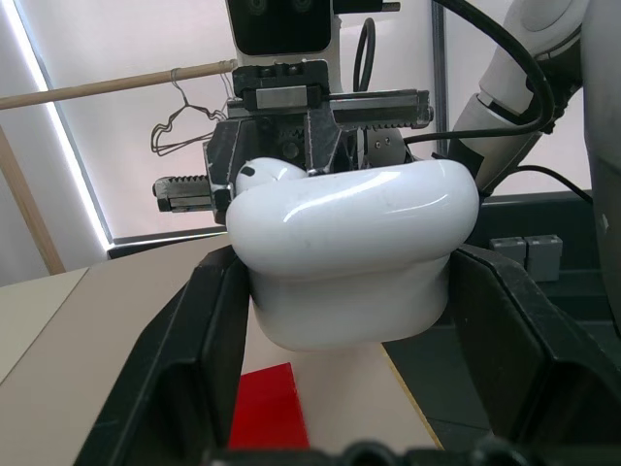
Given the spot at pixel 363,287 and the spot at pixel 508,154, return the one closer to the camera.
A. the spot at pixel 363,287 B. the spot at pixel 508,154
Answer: A
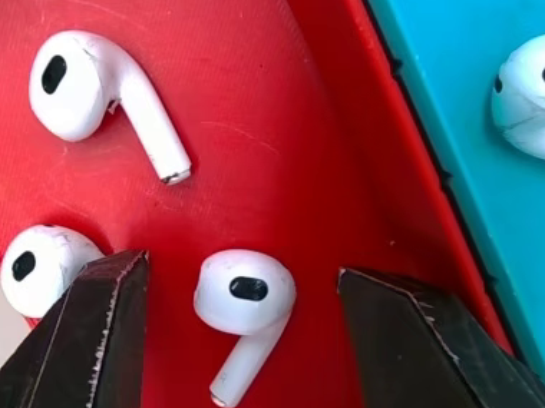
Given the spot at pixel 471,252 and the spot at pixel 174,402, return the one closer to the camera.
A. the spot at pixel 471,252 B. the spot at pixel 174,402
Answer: A
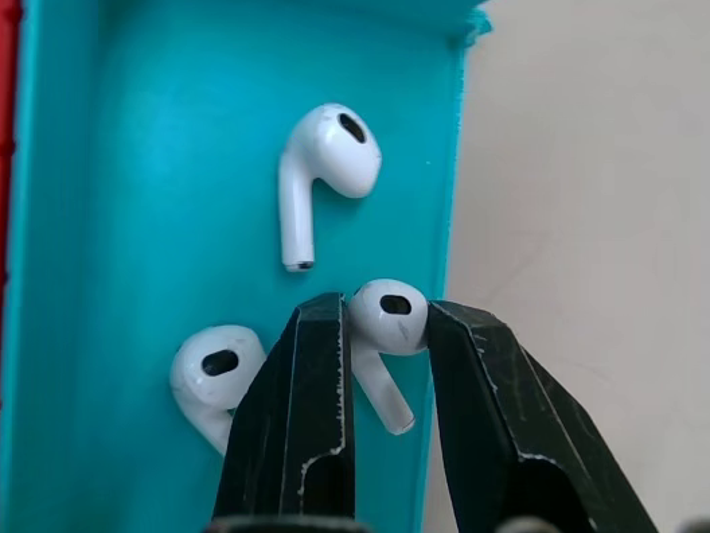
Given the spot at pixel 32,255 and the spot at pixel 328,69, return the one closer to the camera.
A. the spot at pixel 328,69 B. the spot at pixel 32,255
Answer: B
